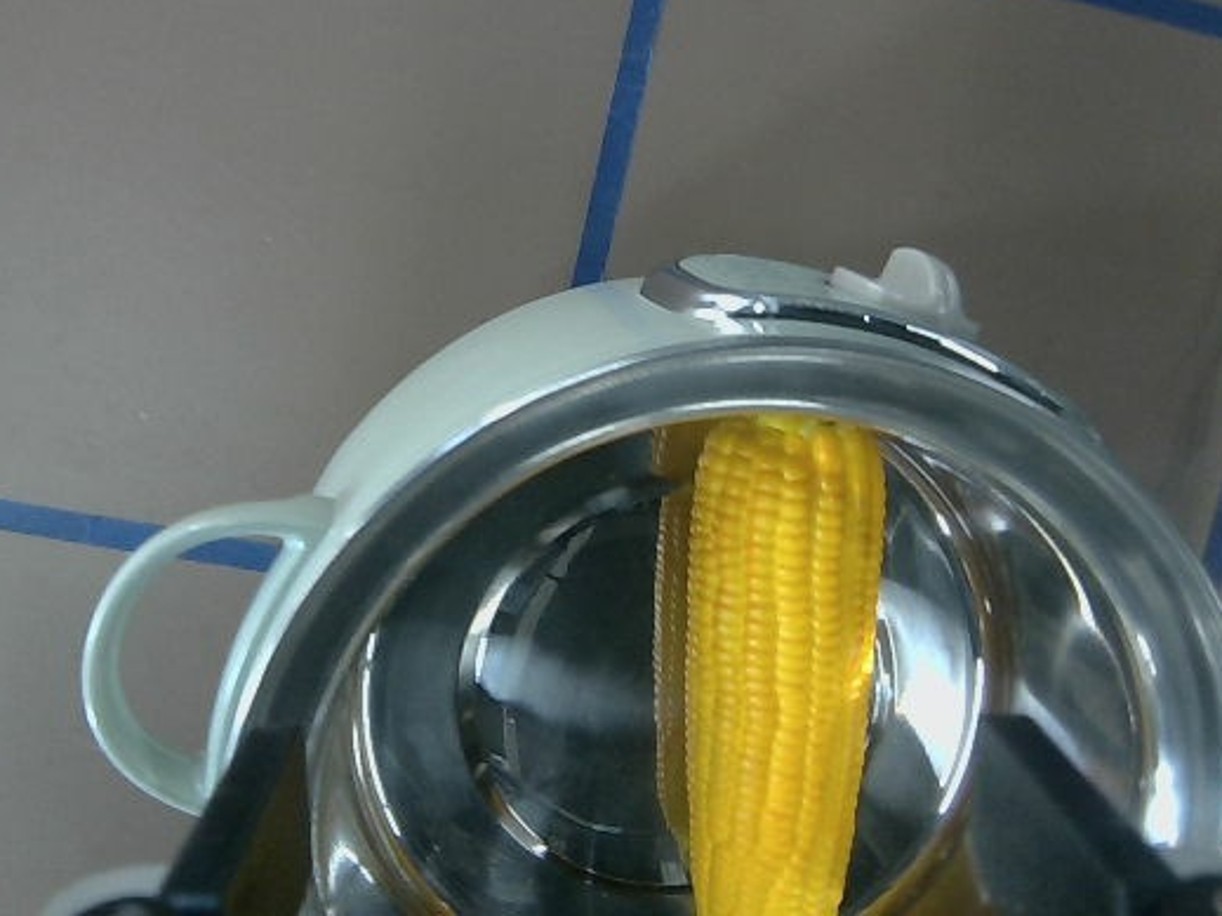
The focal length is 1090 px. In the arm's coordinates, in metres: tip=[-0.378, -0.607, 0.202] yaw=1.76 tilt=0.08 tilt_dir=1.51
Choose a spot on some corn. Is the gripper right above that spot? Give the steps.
Corn: at (782, 552)
Going straight down, the gripper lands at: (546, 484)
Gap right in the image ≈ 0.056 m
Gap up in the image ≈ -0.008 m
Image right, in the arm's axes = (cos(yaw), sin(yaw)) = (cos(1.76), sin(1.76)) = (-0.188, 0.982)
Image up, in the arm's axes = (-sin(yaw), cos(yaw)) = (-0.982, -0.188)
Move = gap right · image right + gap up · image up = 0.056 · (-0.188, 0.982) + (-0.008) · (-0.982, -0.188) = (-0.003, 0.056) m
New position = tip + move = (-0.378, -0.607) + (-0.003, 0.056) = (-0.381, -0.551) m
Distance to move = √((-0.003)² + 0.056²) = 0.056 m
Lined up (within 0.02 m)? 0.056 ≥ 0.02, so no
